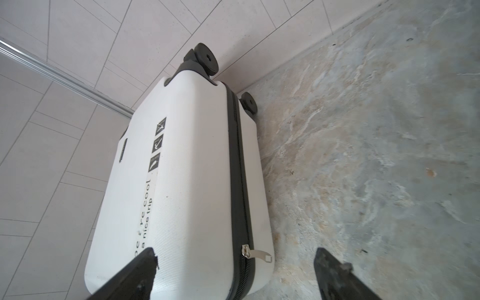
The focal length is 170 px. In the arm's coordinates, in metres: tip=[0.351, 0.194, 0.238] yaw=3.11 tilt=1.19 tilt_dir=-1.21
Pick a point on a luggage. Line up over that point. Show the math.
Luggage: at (184, 203)
Going straight down, the gripper lands at: (341, 266)
Error right in the picture ≈ -0.088 m
Error up in the picture ≈ 0.055 m
Picture right, in the arm's axes = (cos(yaw), sin(yaw)) = (cos(3.11), sin(3.11)) = (-1.000, 0.032)
Picture up, in the arm's axes = (-sin(yaw), cos(yaw)) = (-0.032, -1.000)
Move = error right × picture right + error up × picture up = -0.088 × (-1.000, 0.032) + 0.055 × (-0.032, -1.000) = (0.086, -0.058) m
Target = tip + move = (0.351, 0.194) + (0.086, -0.058) = (0.437, 0.136) m
Distance to move = √(0.086² + (-0.058)²) = 0.104 m
Lined up already (within 0.02 m)? 0.104 ≥ 0.02, so no
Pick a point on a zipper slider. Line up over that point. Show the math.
Zipper slider: at (250, 253)
Going straight down, the gripper lands at: (341, 266)
Error right in the picture ≈ -0.072 m
Error up in the picture ≈ 0.014 m
Picture right, in the arm's axes = (cos(yaw), sin(yaw)) = (cos(3.11), sin(3.11)) = (-1.000, 0.032)
Picture up, in the arm's axes = (-sin(yaw), cos(yaw)) = (-0.032, -1.000)
Move = error right × picture right + error up × picture up = -0.072 × (-1.000, 0.032) + 0.014 × (-0.032, -1.000) = (0.072, -0.016) m
Target = tip + move = (0.351, 0.194) + (0.072, -0.016) = (0.423, 0.178) m
Distance to move = √(0.072² + (-0.016)²) = 0.074 m
Lined up already (within 0.02 m)? 0.074 ≥ 0.02, so no
